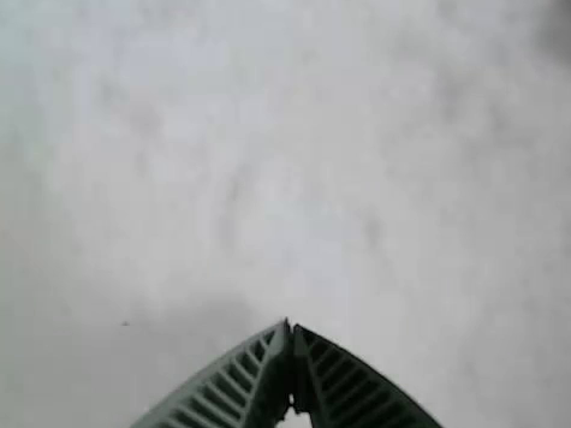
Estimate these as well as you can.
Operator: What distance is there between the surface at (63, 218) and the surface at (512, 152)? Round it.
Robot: Approx. 0.10 m.
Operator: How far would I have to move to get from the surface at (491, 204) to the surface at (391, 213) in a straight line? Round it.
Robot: Approx. 0.02 m.
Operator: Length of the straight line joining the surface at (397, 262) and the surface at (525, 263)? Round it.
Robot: Approx. 0.03 m.
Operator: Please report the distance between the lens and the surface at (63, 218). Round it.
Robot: Approx. 0.13 m.
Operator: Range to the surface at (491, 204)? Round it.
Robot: Approx. 0.12 m.
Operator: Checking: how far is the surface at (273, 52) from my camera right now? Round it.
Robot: Approx. 0.13 m.
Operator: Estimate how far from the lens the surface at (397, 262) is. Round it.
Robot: Approx. 0.12 m.
